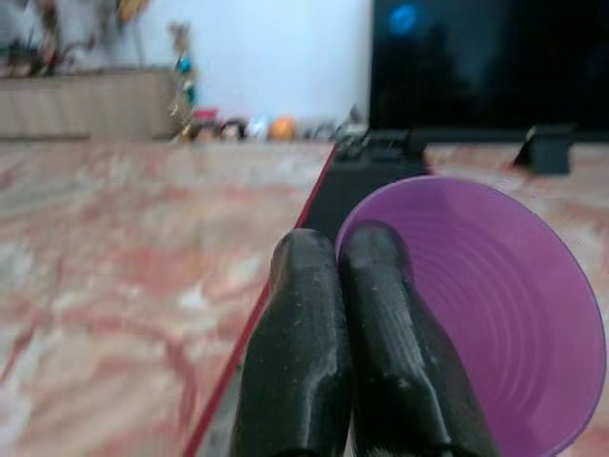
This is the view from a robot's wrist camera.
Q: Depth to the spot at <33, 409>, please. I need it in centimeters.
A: 24.4 centimeters
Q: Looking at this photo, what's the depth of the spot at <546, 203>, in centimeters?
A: 54.1 centimeters
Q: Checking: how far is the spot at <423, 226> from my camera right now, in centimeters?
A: 12.6 centimeters
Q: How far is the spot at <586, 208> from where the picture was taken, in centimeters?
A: 52.1 centimeters
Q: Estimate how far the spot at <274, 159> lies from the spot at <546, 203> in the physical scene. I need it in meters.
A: 0.516 meters
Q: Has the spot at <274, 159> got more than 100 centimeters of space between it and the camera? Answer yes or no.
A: No
